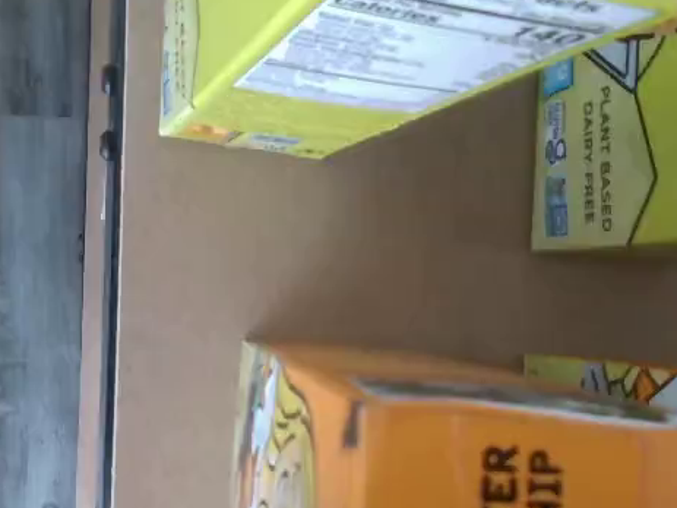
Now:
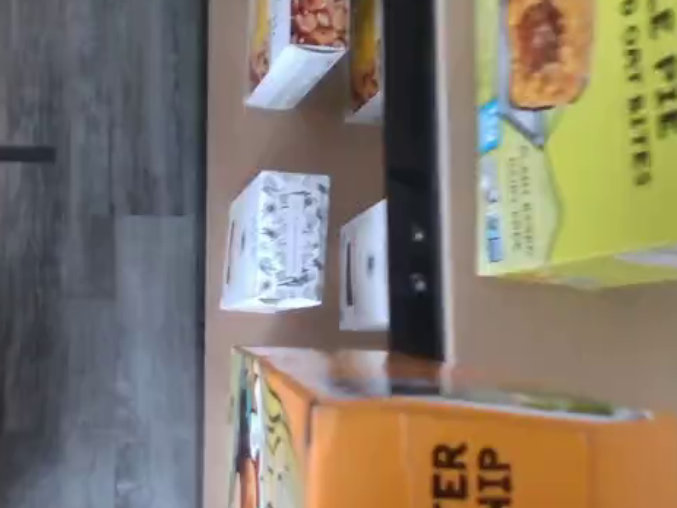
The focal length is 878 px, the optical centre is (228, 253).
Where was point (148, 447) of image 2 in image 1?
[27, 368]
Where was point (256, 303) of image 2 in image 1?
hidden
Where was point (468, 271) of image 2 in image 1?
[147, 131]
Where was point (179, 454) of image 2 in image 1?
[61, 376]
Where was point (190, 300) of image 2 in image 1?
[77, 211]
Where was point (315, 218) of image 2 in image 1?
hidden
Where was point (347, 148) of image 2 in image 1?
hidden
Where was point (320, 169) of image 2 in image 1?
hidden
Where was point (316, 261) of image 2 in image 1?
hidden
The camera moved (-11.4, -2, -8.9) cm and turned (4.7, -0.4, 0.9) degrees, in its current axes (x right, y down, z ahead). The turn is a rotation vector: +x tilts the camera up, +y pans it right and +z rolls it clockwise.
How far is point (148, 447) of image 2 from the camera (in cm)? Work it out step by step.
In image 1: (27, 368)
Lens distortion: small
Corrected for the turn = (27, 368) rotated by (-4.7, 0.4, -0.9) degrees = (33, 445)
Parallax in x = 33 - 148 = -115 px
Pixels from centre = 33 - 228 = -195 px
Depth = (focal length · move right - pixels from centre · move ahead) / parallax = (878 · (-11.4) - (-195) · (-8.9)) / (-115) = (-10009.2 - 1735.5) / (-115) = -11744.7 / (-115) = 102.1 cm
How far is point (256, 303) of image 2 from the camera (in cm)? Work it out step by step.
In image 1: hidden, so can't triangulate
Depth ≈ 83.4 cm
